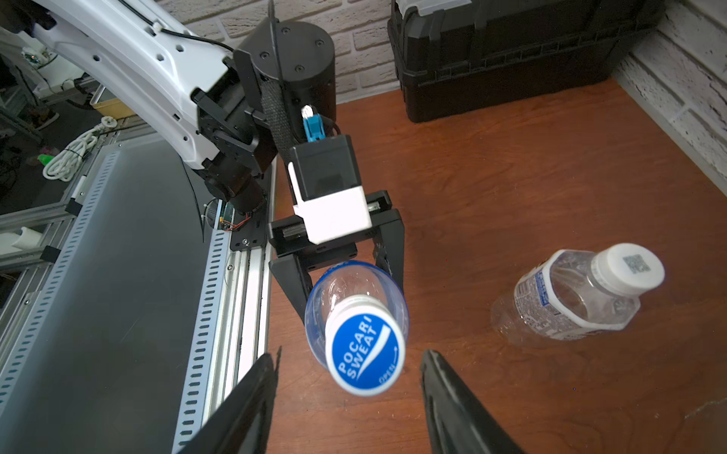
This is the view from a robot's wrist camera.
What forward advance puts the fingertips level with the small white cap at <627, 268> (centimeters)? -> ~7.4 centimeters
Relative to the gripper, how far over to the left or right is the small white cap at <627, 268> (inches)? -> 7.0 inches right
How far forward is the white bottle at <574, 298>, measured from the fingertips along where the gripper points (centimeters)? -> ~9.1 centimeters
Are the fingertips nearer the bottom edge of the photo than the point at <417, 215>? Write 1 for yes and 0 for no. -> 1
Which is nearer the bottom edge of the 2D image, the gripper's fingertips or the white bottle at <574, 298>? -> the gripper's fingertips
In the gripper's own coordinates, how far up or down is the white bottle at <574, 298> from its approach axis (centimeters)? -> 4.9 centimeters down
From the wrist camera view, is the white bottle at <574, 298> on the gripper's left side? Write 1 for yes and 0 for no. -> 0
